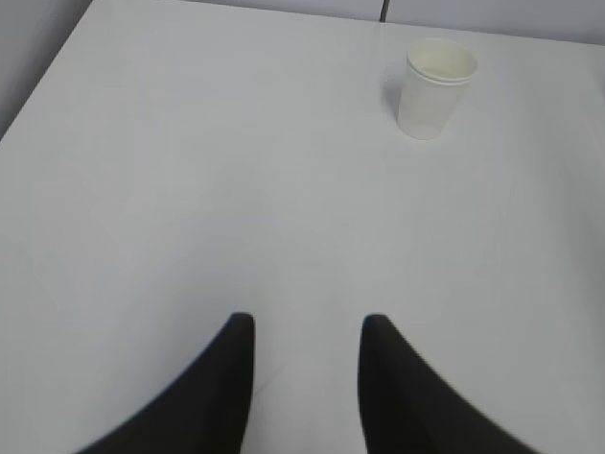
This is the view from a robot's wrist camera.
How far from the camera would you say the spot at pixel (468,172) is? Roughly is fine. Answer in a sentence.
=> The range from the camera to the spot at pixel (468,172) is 19 in.
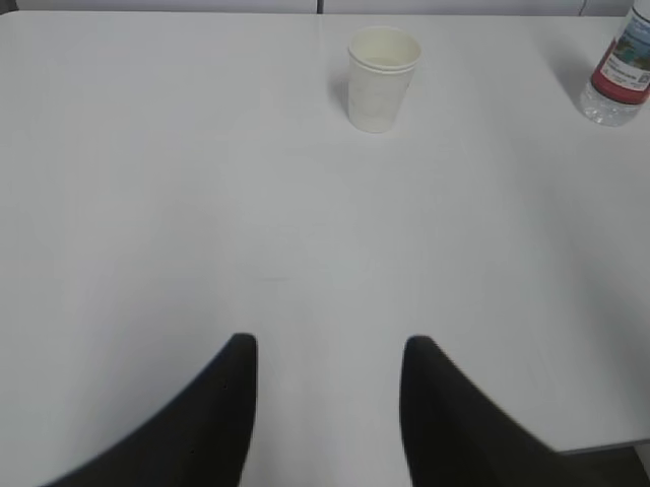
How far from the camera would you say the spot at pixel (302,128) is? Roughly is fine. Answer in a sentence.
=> The range from the camera to the spot at pixel (302,128) is 21 in.
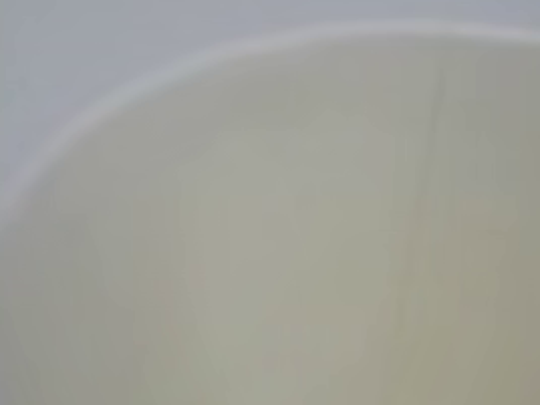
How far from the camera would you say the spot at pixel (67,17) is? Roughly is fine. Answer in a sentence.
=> The range from the camera to the spot at pixel (67,17) is 10 in.
